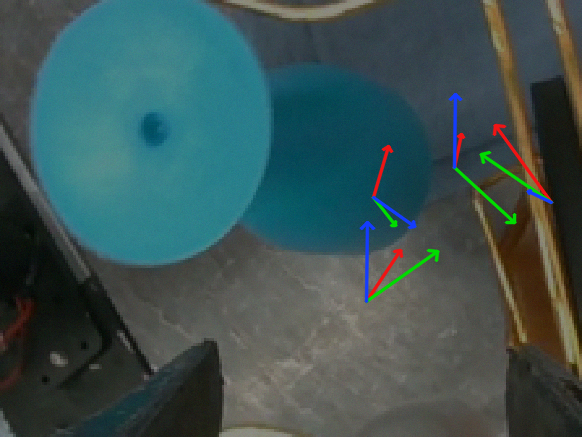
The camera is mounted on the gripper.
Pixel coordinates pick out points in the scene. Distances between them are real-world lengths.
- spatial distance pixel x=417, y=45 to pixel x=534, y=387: 14.6 inches.
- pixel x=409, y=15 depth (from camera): 18.5 inches.
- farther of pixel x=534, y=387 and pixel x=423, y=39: Pixel x=423, y=39.
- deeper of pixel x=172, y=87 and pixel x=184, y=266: Pixel x=184, y=266.
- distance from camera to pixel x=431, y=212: 18.3 inches.
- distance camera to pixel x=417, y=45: 18.3 inches.
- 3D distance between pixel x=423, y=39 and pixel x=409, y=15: 0.7 inches.
